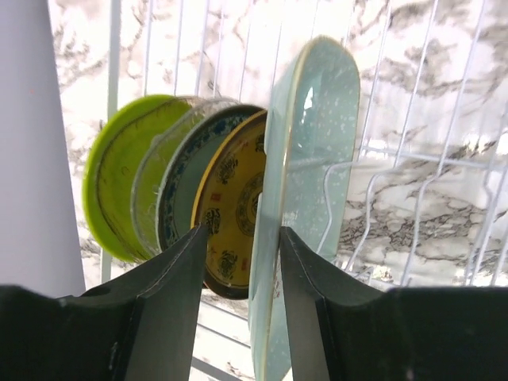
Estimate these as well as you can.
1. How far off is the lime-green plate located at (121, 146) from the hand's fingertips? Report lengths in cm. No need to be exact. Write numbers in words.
fifteen centimetres
